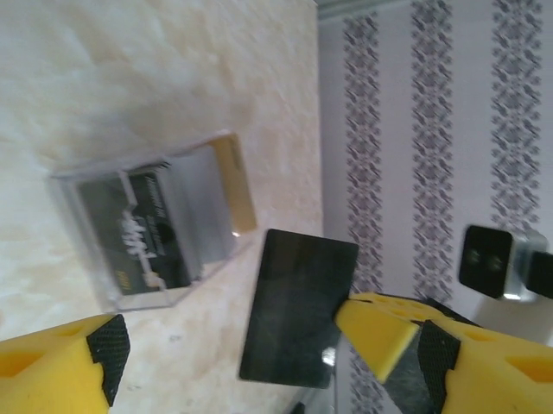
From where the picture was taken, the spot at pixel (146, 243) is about 0.224 m away.
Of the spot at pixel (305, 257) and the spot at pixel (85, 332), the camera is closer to the spot at pixel (85, 332).
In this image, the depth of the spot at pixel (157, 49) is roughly 0.288 m.
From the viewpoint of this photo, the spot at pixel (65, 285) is 0.216 m away.
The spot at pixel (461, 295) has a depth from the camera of 0.648 m.
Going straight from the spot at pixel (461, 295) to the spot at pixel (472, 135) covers 0.303 m.
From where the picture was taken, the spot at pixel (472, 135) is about 0.626 m away.
